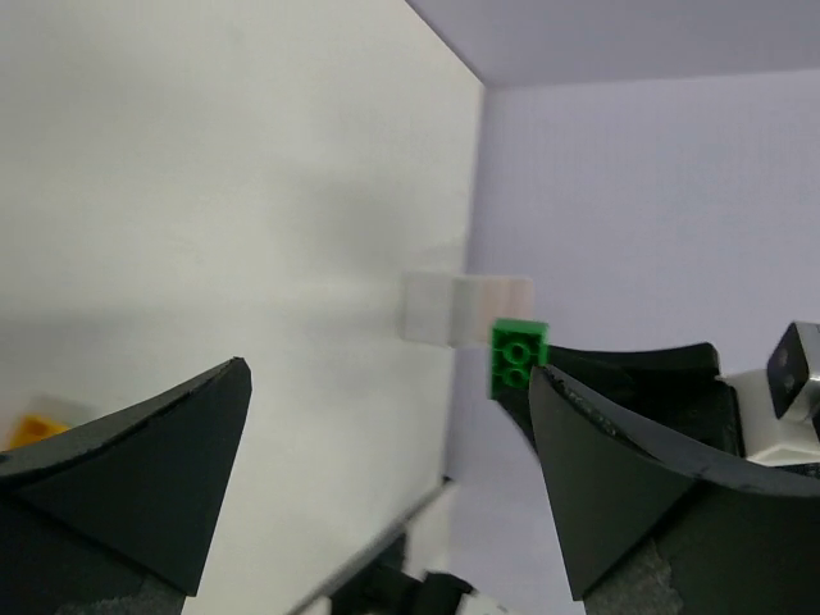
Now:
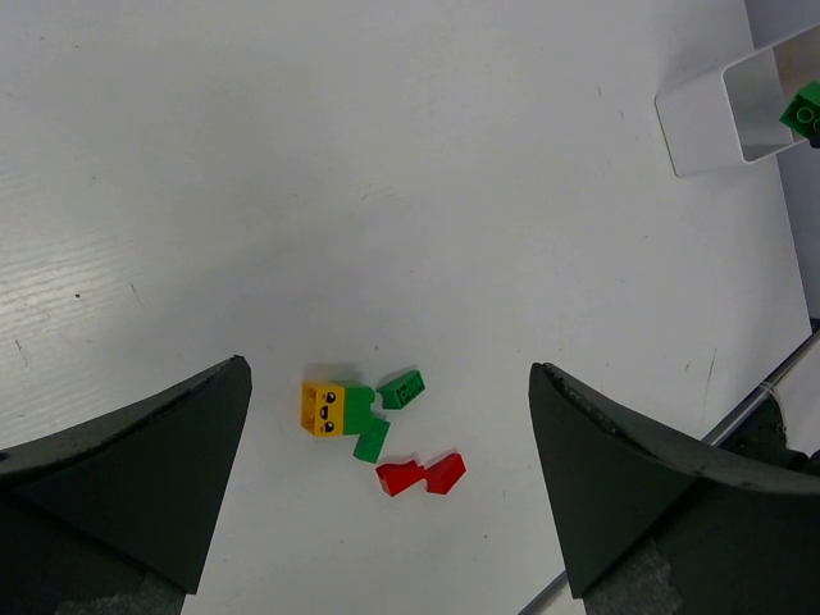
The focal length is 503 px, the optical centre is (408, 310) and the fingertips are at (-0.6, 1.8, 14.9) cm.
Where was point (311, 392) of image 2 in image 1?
[37, 427]
